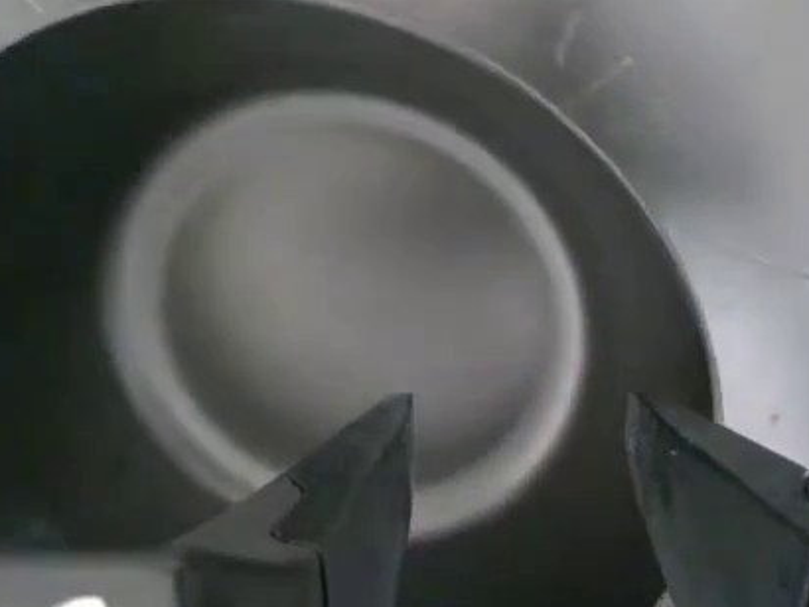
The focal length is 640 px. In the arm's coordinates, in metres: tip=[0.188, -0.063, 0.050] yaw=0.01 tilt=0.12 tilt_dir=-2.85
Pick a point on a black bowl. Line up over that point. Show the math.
Black bowl: pixel (281, 286)
Going straight down, the gripper lands at: (527, 285)
Offset right in the picture ≈ -0.067 m
Offset up in the picture ≈ -0.003 m
Picture right, in the arm's axes = (cos(yaw), sin(yaw)) = (cos(0.01), sin(0.01)) = (1.000, 0.010)
Picture up, in the arm's axes = (-sin(yaw), cos(yaw)) = (-0.010, 1.000)
Move = offset right · picture right + offset up · picture up = -0.067 · (1.000, 0.010) + (-0.003) · (-0.010, 1.000) = (-0.067, -0.004) m
Goal = tip + move = (0.188, -0.063) + (-0.067, -0.004) = (0.121, -0.067) m
Length of the move = √((-0.067)² + (-0.004)²) = 0.067 m
Lined up already (within 0.02 m)? 0.067 ≥ 0.02, so no
